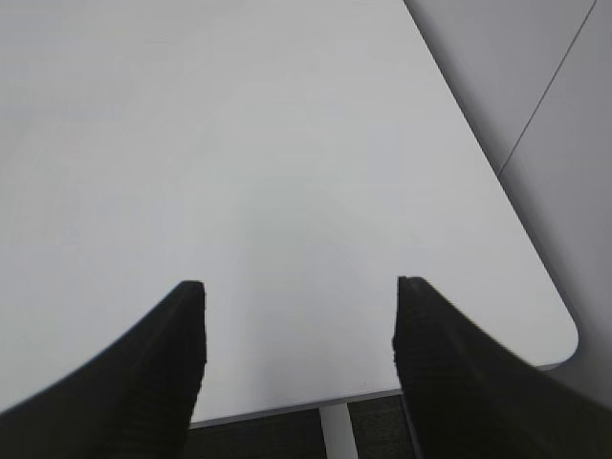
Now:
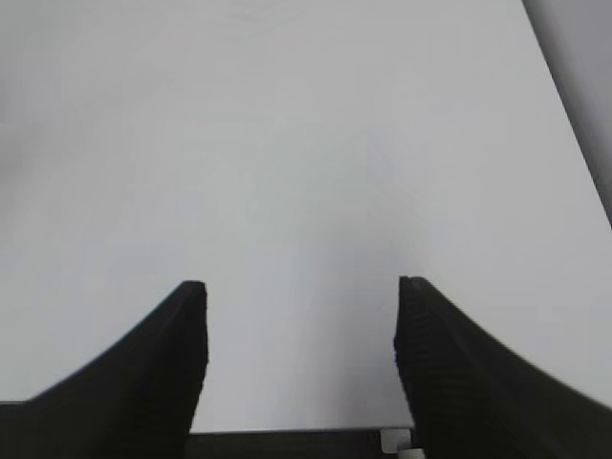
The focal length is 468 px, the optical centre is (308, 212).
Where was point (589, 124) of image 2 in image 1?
[474, 110]
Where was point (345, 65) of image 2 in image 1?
[253, 72]
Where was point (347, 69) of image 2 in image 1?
[255, 75]
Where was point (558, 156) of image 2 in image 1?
[452, 138]
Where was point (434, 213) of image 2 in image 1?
[348, 193]
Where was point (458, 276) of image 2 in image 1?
[375, 246]
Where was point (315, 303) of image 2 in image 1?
[237, 285]
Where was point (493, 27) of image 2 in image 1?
[385, 38]
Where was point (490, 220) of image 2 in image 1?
[399, 195]
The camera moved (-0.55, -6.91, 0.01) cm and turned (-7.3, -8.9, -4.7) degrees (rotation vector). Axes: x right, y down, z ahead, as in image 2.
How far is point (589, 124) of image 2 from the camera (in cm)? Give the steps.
Match in image 1: (474, 110)
Lens distortion: small
With the camera's turn undone = (474, 110) rotated by (7.3, 8.9, 4.7) degrees = (581, 54)
Parallax in y = 54 − 124 = -70 px
Pixels from centre = 54 − 212 = -158 px
Depth = (focal length × move down − pixels from centre × move ahead) ÷ parallax = (468 × (-6.91) − (-158) × 0.01) ÷ (-70) = (-3233.88 − (-1.58)) ÷ (-70) = -3232.3 ÷ (-70) = 46.2 cm
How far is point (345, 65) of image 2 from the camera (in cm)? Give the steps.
Match in image 1: (253, 72)
Lens distortion: small
With the camera's turn undone = (253, 72) rotated by (7.3, 8.9, 4.7) degrees = (340, 4)
Parallax in y = 4 − 65 = -61 px
Pixels from centre = 4 − 212 = -208 px
Depth = (focal length × move down − pixels from centre × move ahead) ÷ parallax = (468 × (-6.91) − (-208) × 0.01) ÷ (-61) = (-3233.88 − (-2.08)) ÷ (-61) = -3231.8 ÷ (-61) = 53.0 cm
